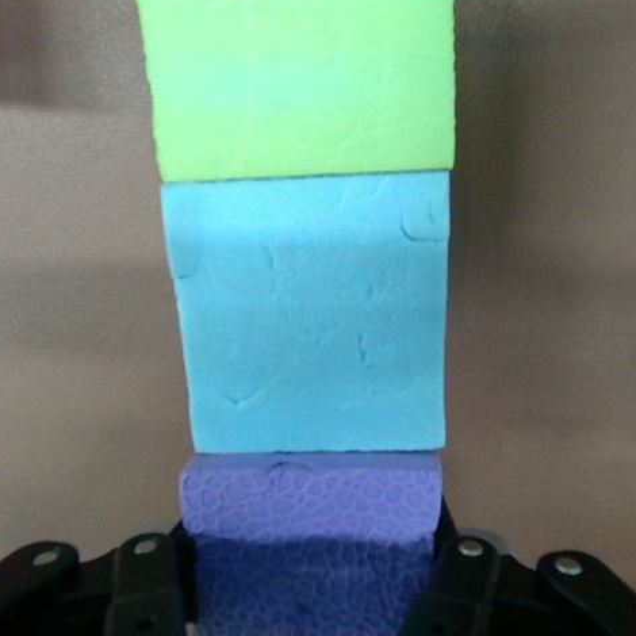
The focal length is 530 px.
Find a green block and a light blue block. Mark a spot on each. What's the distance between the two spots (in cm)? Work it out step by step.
Green block: at (279, 81), depth ≈ 9.3 cm
Light blue block: at (309, 278), depth ≈ 10.1 cm
Gap across the image ≈ 3.4 cm
Depth gap = 10.1 − 9.3 = 0.8 cm
Total distance = √(gap across the image² + depth gap²) = √(3.4² + 0.8²) = 3.5 cm
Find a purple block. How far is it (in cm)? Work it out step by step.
Location: (315, 541)
Opposite edges: (196, 543), (432, 543)
Size in the image = 432 − 196 = 236 px
Actual size ≈ 5.0 cm
Depth = focal length × actual size ÷ size in the image = 530 × 5.0 ÷ 236 = 11.2 cm
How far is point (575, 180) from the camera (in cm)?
15.7
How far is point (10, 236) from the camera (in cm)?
16.8
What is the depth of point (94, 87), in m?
0.154
